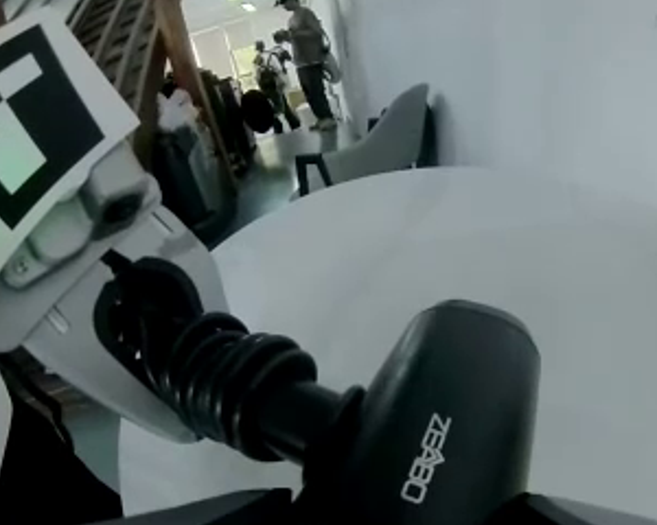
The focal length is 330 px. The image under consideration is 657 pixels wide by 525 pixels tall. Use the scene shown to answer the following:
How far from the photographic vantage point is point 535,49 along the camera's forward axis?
0.515 meters

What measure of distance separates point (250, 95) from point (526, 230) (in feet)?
10.897

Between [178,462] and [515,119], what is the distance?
819mm

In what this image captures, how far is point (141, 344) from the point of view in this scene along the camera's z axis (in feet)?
0.527

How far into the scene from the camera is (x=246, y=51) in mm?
3995

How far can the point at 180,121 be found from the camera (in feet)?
5.757

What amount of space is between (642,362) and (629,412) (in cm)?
4.6

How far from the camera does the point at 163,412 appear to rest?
0.500 ft

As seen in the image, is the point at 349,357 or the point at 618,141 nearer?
the point at 349,357

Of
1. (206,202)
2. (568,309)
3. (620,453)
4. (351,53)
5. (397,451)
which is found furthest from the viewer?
(351,53)

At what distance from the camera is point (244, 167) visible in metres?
2.840

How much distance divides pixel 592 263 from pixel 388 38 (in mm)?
1607

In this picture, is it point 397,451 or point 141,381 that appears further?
point 141,381

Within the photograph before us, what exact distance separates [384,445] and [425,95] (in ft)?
3.628

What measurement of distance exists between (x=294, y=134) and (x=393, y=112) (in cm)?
257.9

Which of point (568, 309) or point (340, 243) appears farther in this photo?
point (340, 243)

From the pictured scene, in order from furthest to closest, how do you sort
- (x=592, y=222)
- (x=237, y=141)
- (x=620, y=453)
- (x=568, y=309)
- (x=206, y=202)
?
(x=237, y=141)
(x=206, y=202)
(x=592, y=222)
(x=568, y=309)
(x=620, y=453)

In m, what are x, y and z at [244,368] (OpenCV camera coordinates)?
(-0.032, 0.038, 0.118)

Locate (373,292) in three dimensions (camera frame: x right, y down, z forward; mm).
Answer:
(37, 24, 275)

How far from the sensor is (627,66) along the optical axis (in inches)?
12.64

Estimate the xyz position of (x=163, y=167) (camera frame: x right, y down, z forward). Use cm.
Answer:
(-87.9, -51.8, 175.7)

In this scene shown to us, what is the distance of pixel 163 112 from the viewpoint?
1.723m

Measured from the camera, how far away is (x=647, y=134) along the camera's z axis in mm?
317
